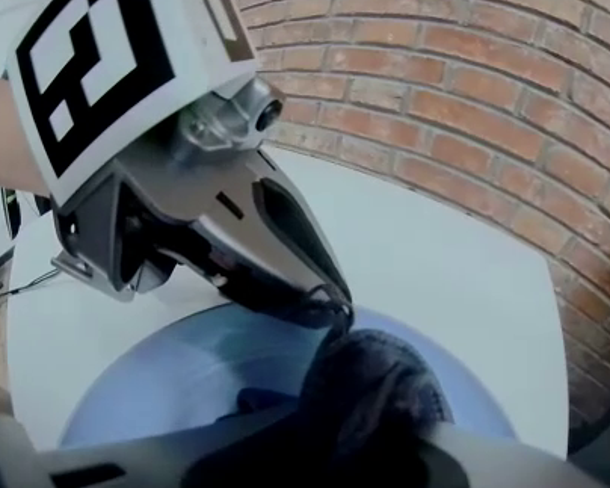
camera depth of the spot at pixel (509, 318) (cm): 18.0
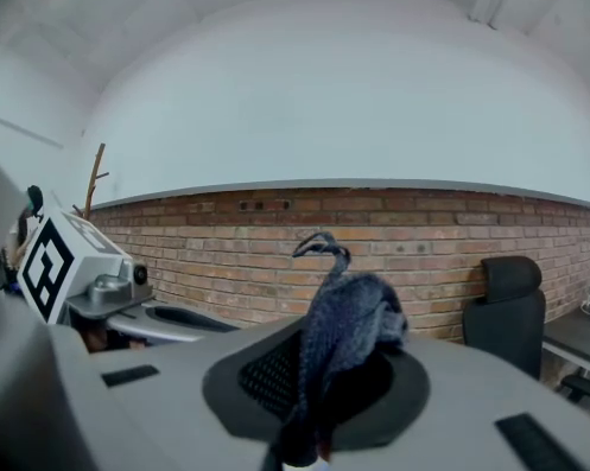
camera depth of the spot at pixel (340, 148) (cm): 53.8
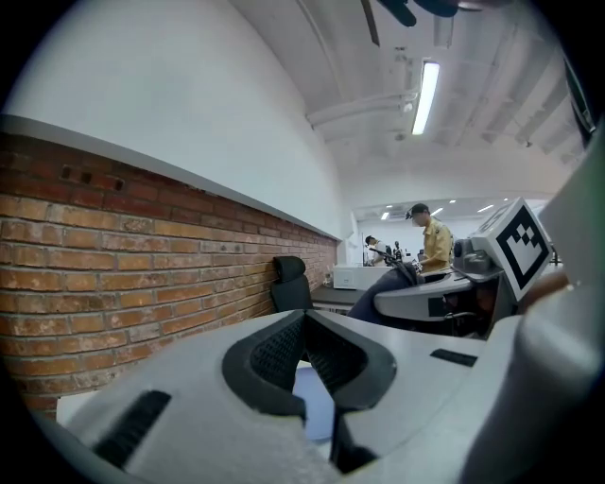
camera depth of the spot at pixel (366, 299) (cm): 15.2
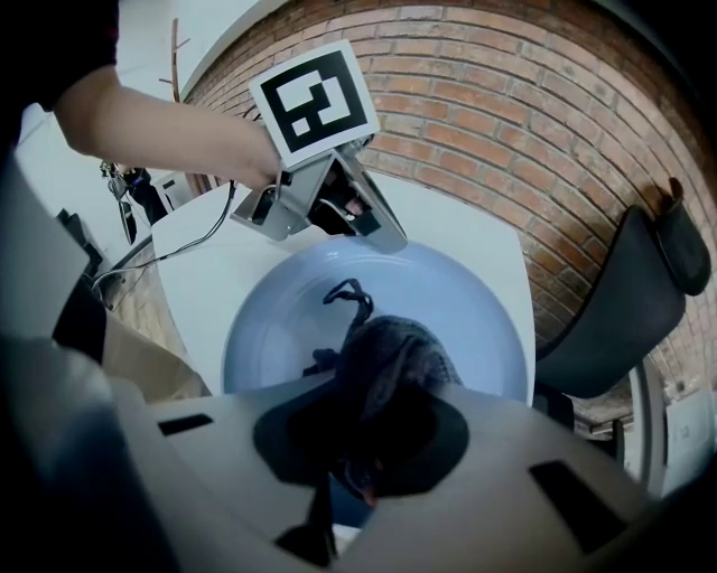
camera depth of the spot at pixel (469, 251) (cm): 27.2
